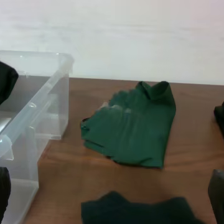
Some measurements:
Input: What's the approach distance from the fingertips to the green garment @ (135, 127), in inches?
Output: About 8.6 in.
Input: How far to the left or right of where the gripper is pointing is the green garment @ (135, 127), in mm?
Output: My estimate is 43 mm to the right.
